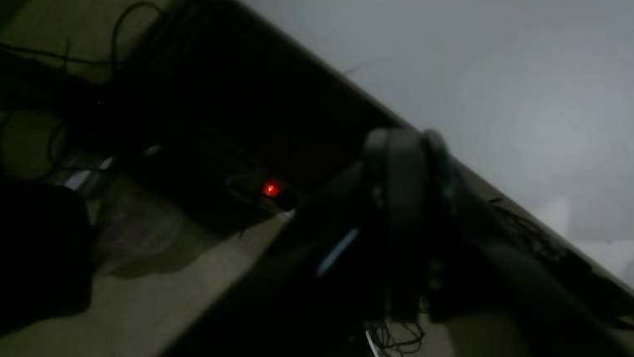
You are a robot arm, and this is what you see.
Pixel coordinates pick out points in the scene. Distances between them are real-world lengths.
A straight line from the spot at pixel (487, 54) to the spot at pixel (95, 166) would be 33.5 in long.
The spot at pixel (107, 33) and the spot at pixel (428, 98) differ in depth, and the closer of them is the spot at pixel (428, 98).
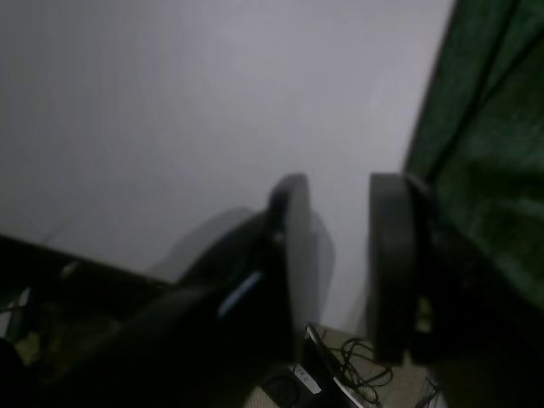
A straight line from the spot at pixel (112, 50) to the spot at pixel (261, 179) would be 2.4 in long.
